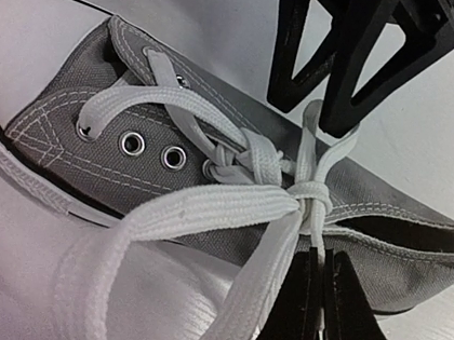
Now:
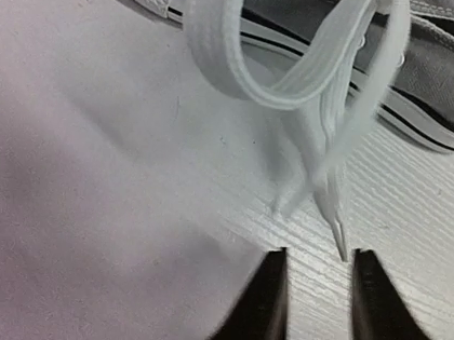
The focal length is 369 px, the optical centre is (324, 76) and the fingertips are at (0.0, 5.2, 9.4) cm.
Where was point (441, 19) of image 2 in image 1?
[361, 218]
